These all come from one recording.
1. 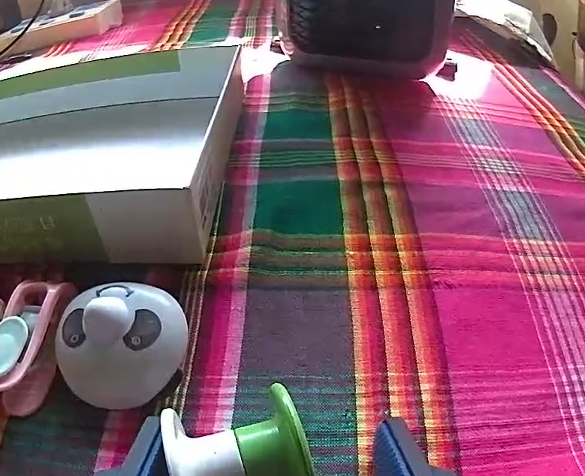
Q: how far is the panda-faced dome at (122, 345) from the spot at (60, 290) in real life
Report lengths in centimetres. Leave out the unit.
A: 3.5
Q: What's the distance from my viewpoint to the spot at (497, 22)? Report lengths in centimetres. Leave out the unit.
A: 36.9
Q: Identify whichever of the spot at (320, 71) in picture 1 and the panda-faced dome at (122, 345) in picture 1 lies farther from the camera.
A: spot at (320, 71) in picture 1
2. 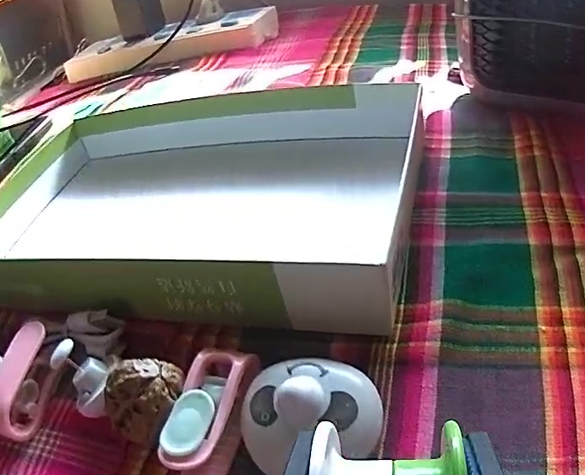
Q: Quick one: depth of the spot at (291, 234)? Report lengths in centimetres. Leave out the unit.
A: 23.8
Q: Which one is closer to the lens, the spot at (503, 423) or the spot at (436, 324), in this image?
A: spot at (503, 423)
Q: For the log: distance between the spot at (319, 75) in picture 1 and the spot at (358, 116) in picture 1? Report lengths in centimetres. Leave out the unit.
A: 6.3
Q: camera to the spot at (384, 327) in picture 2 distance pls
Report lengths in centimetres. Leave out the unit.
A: 17.7
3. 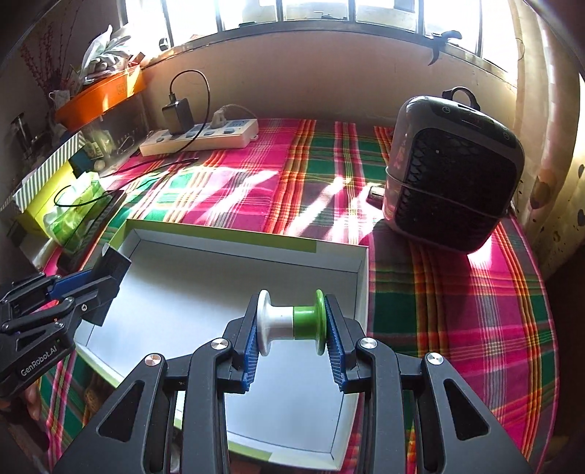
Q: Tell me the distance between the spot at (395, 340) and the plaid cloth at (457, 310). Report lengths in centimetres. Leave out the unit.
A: 6.8
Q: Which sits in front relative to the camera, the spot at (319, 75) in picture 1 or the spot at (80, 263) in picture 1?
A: spot at (80, 263) in picture 1
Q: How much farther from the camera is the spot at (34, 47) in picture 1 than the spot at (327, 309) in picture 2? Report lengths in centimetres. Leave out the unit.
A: 25.5
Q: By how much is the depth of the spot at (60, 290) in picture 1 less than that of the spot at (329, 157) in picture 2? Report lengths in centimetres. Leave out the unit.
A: 14.4
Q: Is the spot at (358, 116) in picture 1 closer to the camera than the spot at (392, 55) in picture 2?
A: Yes
